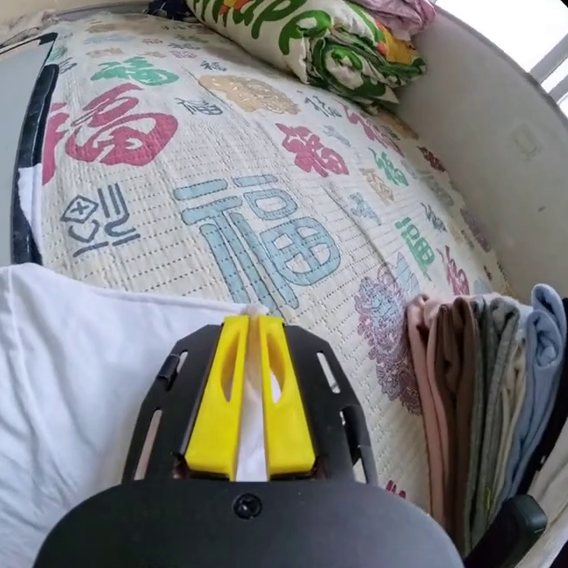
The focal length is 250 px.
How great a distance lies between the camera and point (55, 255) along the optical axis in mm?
128

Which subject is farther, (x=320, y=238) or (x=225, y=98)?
(x=225, y=98)

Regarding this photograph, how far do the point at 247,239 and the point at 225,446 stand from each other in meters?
0.178

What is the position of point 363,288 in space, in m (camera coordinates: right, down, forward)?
(0.085, 0.003, 0.258)

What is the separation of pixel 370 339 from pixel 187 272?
0.584 ft

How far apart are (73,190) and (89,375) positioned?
0.520 ft

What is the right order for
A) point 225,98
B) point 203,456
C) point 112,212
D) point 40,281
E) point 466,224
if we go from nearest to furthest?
1. point 203,456
2. point 40,281
3. point 112,212
4. point 225,98
5. point 466,224

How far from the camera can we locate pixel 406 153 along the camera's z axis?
2.112ft

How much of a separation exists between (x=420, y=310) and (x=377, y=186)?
244mm

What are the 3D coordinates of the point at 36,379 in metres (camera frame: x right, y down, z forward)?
(-0.141, 0.051, 0.087)

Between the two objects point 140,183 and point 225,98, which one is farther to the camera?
point 225,98

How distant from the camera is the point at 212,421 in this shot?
6.5cm

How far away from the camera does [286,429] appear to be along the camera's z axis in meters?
0.065

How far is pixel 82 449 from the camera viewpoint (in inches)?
3.39

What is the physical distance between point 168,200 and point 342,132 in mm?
435

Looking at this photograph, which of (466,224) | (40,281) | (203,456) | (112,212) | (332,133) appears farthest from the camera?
(466,224)

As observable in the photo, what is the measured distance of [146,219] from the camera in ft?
0.579

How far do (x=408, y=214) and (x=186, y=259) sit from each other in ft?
1.314

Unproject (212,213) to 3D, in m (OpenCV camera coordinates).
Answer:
(-0.062, -0.064, 0.210)

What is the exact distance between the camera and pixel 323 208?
0.951ft

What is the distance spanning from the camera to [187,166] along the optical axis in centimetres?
22.4

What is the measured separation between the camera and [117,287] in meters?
0.143
